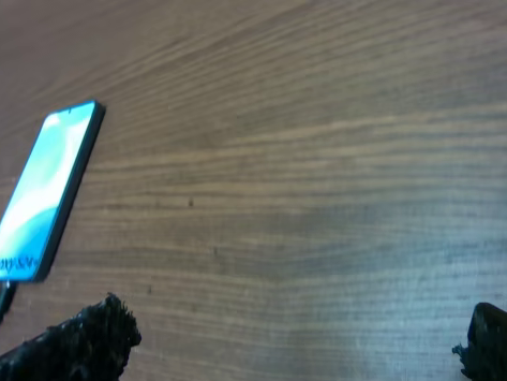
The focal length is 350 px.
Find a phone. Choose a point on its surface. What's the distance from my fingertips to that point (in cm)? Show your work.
Where the fingertips would meet: at (301, 319), depth ≈ 9.5 cm
Phone: at (18, 259), depth ≈ 25.8 cm
Ahead = object depth − fingertip depth = 25.8 − 9.5 = 16.3 cm
Right of the fingertips ≈ -21.2 cm
Down from the fingertips ≈ 1.6 cm
Distance = √(ahead² + right² + down²) = √(16.3² + (-21.2)² + 1.6²) = 26.8 cm
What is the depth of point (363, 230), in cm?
17.1
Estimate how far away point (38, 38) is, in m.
0.443
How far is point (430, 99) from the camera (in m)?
0.186
